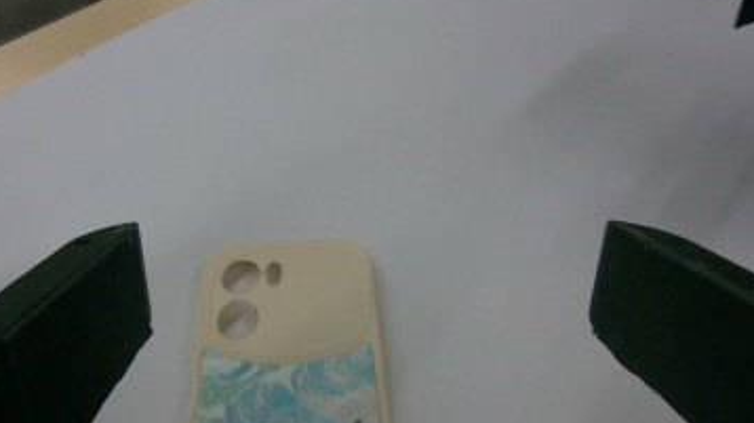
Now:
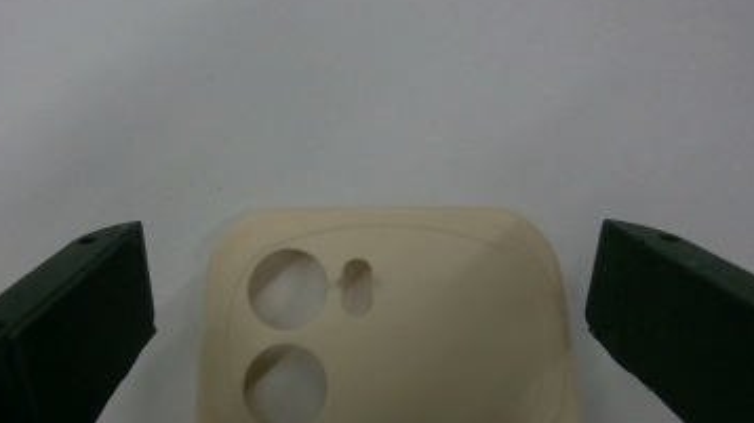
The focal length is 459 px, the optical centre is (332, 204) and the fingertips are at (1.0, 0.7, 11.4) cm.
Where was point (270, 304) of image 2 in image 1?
[235, 289]
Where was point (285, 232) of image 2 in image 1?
[240, 253]
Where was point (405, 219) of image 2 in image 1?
[300, 243]
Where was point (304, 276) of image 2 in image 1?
[251, 275]
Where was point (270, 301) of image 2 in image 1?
[235, 288]
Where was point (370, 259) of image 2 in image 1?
[281, 261]
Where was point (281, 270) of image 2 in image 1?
[241, 275]
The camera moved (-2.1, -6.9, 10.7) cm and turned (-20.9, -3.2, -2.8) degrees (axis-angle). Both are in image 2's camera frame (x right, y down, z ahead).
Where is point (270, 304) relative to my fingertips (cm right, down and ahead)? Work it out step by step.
In image 1: (235, 289)
Lens distortion: small
Without the rotation = (235, 289) rotated by (20.9, 3.2, 2.8) degrees = (262, 115)
Disparity in y = 115 - 304 = -189 px
Pixels from centre = 115 - 204 = -89 px
Depth = (focal length * move down - pixels from centre * move ahead) / disparity = (459 * (-6.9) - (-89) * 10.7) / (-189) = (-3167.1 - (-952.3)) / (-189) = -2214.8 / (-189) = 11.7 cm
Right of the camera = (x - centre x) * depth / focal length = (270 - 332) * 11.7 / 459 = -1.6 cm
Down from the camera = (y - centre y) * depth / focal length = (304 - 204) * 11.7 / 459 = 2.5 cm
From the fingertips = (right, down, depth) - fingertips = (-1.6, 2.5, 11.7) - (1.0, 0.7, 11.4) = (-2.6, 1.8, 0.3) cm
Between the fingers? no
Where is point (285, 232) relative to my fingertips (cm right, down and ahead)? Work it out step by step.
In image 1: (240, 253)
Lens distortion: small
Without the rotation = (240, 253) rotated by (20.9, 3.2, 2.8) degrees = (266, 79)
Disparity in y = 79 - 232 = -153 px
Pixels from centre = 79 - 204 = -125 px
Depth = (focal length * move down - pixels from centre * move ahead) / disparity = (459 * (-6.9) - (-125) * 10.7) / (-153) = (-3167.1 - (-1337.5)) / (-153) = -1829.6 / (-153) = 12.0 cm
Right of the camera = (x - centre x) * depth / focal length = (285 - 332) * 12.0 / 459 = -1.2 cm
Down from the camera = (y - centre y) * depth / focal length = (232 - 204) * 12.0 / 459 = 0.7 cm
From the fingertips = (right, down, depth) - fingertips = (-1.2, 0.7, 12.0) - (1.0, 0.7, 11.4) = (-2.2, 0.0, 0.6) cm
Between the fingers? maybe
